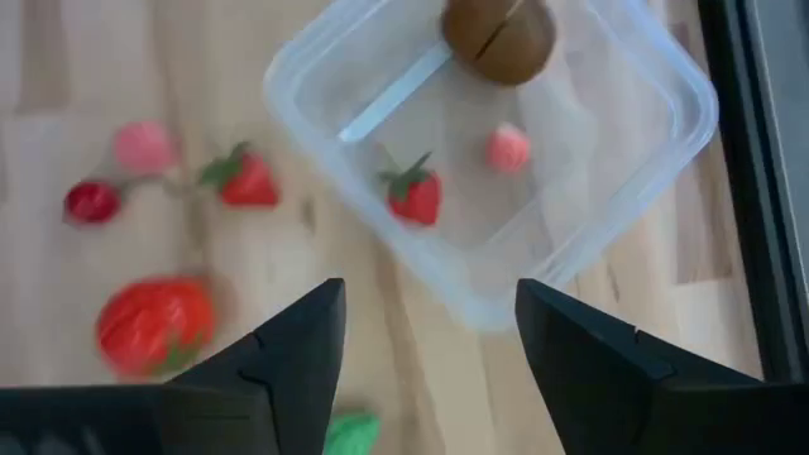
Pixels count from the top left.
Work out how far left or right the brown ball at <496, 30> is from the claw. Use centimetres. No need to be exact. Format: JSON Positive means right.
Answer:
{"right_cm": 4}
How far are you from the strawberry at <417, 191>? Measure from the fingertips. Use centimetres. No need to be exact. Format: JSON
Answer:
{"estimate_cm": 15}
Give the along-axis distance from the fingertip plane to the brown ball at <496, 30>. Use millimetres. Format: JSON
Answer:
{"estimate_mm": 163}
